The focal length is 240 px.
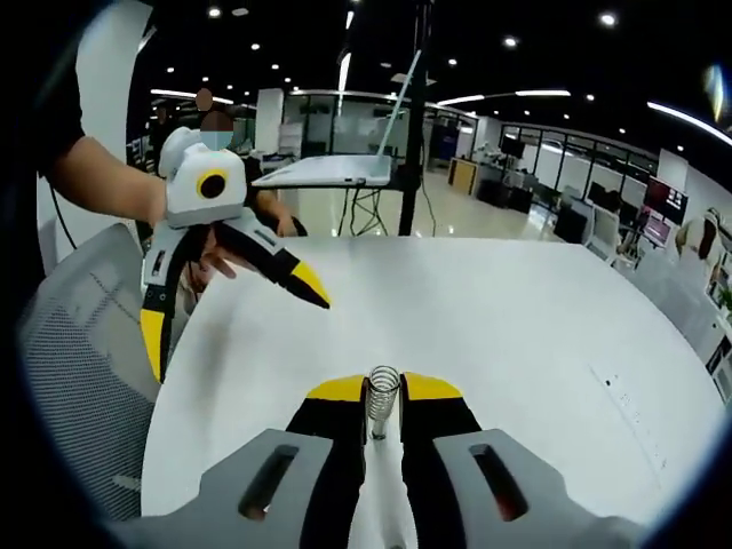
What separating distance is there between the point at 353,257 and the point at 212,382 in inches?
13.13

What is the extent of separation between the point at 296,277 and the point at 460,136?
242.58 inches

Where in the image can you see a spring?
(382, 404)

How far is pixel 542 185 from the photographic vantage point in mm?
4251

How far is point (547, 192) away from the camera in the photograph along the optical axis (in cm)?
410.4

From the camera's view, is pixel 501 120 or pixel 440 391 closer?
pixel 440 391

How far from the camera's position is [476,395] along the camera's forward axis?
0.730 feet

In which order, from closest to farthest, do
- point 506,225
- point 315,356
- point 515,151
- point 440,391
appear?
point 440,391
point 315,356
point 506,225
point 515,151

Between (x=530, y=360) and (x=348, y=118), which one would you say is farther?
(x=348, y=118)

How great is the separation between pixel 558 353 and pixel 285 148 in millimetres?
5909

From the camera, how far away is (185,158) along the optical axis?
5.17 inches

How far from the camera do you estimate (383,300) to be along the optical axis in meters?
0.358

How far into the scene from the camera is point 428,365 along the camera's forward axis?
10.18 inches

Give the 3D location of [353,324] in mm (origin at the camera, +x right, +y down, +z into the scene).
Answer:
(-28, 70, 309)

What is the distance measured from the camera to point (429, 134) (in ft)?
16.279

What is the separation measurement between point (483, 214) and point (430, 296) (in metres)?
3.766

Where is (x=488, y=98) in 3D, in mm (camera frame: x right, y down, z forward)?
(2694, -4080, 4241)

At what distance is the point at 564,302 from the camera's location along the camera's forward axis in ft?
1.263
